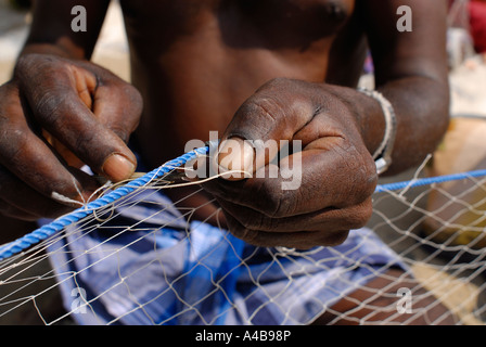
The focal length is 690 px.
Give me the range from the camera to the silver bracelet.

45.7 cm.

